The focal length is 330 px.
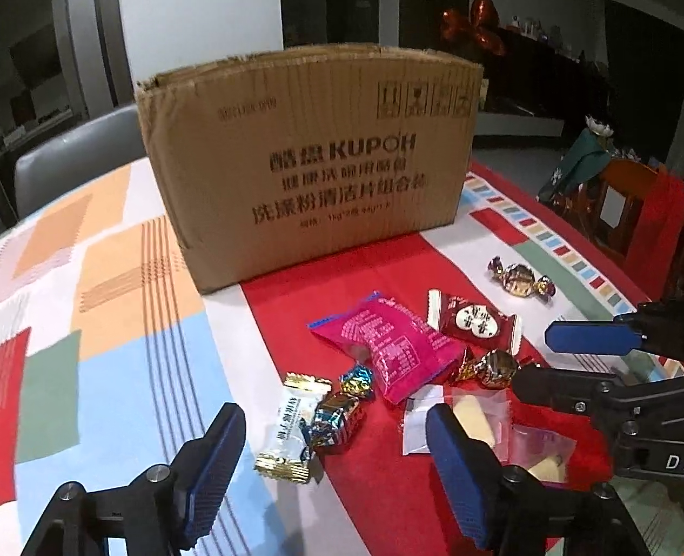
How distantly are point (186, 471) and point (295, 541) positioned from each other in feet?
0.286

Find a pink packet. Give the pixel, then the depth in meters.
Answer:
(387, 346), 0.167 meters

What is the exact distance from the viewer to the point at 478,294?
232 mm

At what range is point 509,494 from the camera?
2.37 inches

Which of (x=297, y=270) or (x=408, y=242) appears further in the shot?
(x=408, y=242)

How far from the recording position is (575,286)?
0.241m

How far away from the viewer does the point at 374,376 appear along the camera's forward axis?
17.2cm

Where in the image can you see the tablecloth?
(42,333)

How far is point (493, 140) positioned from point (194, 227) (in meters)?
2.960

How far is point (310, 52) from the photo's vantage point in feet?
0.878

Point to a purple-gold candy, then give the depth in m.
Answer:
(521, 279), 0.224 m

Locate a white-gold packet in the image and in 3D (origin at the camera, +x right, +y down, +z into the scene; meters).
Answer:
(290, 435), at (-0.025, 0.076, 0.147)

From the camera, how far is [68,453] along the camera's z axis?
13.3 cm

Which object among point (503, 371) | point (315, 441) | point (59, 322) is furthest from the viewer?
point (59, 322)

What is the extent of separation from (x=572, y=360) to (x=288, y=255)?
0.218 metres

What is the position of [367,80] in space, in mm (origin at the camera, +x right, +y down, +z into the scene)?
(15, -119, 174)

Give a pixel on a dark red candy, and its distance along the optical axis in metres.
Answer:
[473, 320], 0.190 metres

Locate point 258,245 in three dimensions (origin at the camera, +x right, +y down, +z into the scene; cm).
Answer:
(-5.7, -2.3, 22.3)

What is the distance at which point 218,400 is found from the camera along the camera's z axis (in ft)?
0.557

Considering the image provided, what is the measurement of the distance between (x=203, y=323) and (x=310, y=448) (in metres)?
0.118

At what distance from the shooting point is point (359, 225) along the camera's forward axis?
9.88 inches

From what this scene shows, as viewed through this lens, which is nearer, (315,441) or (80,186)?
(315,441)

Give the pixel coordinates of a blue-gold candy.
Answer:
[340, 415]
